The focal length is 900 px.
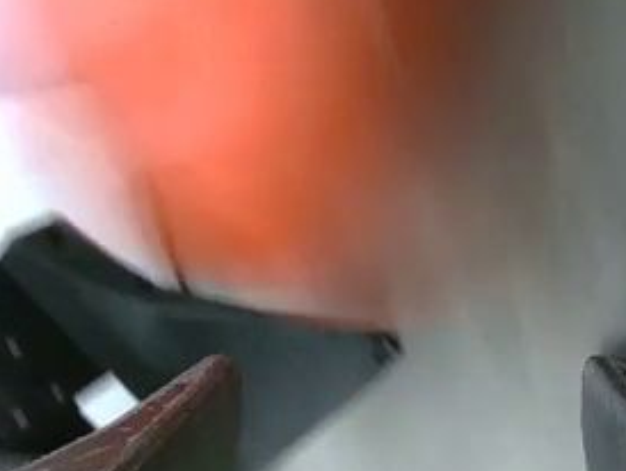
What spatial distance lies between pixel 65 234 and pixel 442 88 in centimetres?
14.8

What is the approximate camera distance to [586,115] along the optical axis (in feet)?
0.434

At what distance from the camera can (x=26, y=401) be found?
24.4 centimetres

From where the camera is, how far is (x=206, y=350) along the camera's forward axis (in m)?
0.249

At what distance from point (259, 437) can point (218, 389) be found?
12.4 centimetres

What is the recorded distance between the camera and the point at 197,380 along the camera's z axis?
0.429ft

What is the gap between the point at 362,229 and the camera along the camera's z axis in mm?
232

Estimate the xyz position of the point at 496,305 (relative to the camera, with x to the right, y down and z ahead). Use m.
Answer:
(0.037, 0.014, 0.175)

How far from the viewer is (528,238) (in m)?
0.157

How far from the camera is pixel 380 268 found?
227mm

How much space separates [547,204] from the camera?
0.488 ft

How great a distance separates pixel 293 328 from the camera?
0.771 feet

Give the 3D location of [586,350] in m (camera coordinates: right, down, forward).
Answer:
(0.047, 0.020, 0.149)

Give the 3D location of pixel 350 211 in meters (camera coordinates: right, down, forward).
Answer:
(0.010, -0.006, 0.236)

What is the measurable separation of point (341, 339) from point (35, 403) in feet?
0.272

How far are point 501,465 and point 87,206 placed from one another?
1.014ft

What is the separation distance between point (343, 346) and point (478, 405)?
4.6 cm
